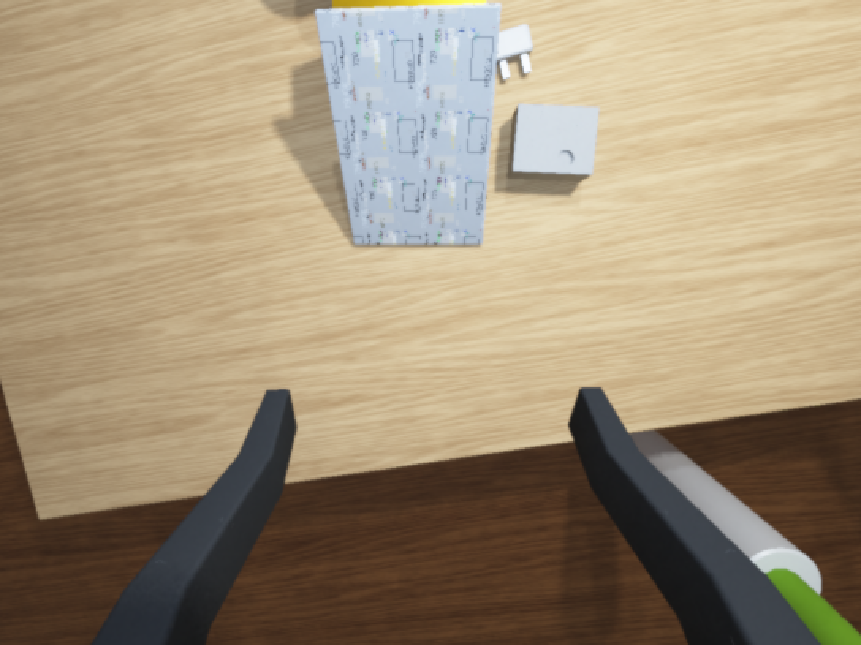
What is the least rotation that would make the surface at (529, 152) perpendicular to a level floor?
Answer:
roughly 90 degrees
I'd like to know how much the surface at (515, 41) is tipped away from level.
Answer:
roughly 1 degree
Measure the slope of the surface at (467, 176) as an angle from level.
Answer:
roughly 39 degrees
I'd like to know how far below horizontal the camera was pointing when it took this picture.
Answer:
roughly 82 degrees
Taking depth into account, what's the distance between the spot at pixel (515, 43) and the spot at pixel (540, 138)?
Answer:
roughly 10.4 centimetres
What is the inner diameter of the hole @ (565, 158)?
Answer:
roughly 1.6 centimetres
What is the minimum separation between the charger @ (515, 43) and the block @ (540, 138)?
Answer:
roughly 3.6 centimetres
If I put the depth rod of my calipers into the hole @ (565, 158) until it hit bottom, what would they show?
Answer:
roughly 0.4 centimetres
